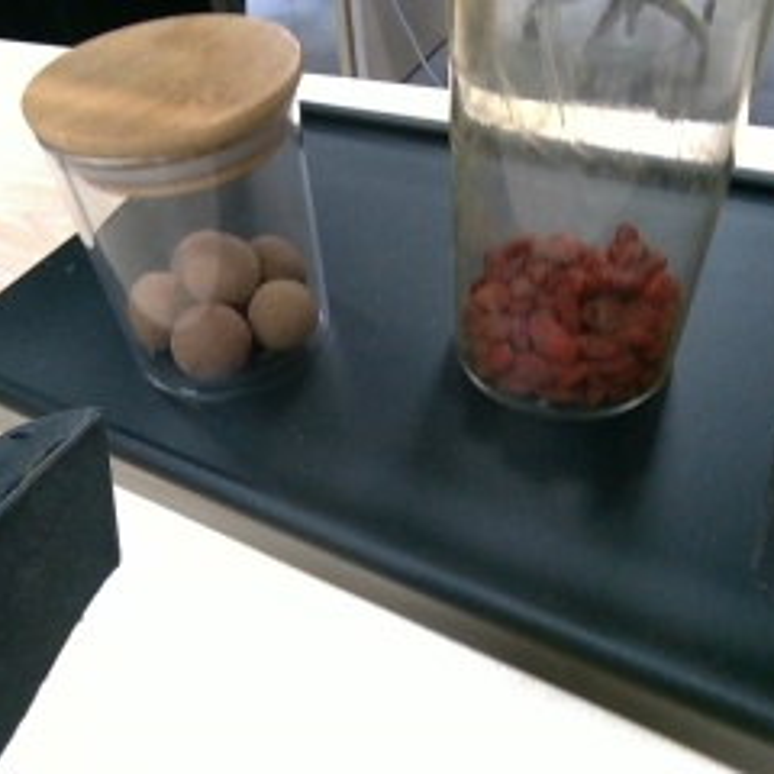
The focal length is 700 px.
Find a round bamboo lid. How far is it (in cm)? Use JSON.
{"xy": [159, 95], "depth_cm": 16.0}
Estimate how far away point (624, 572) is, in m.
0.165
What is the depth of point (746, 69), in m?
0.134
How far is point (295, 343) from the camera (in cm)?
20.9
